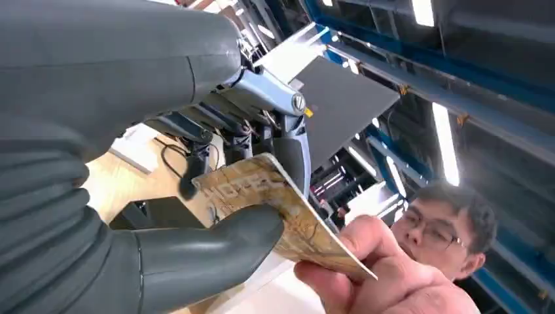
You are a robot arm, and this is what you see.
Prompt: does the point at (299, 292) sit closer to the lens than the point at (119, 226) does
Return a boolean.
Response: False

Prompt: How far off is the point at (299, 292) from the point at (119, 226), in meters? No need to be exact.
Response: ~0.31 metres

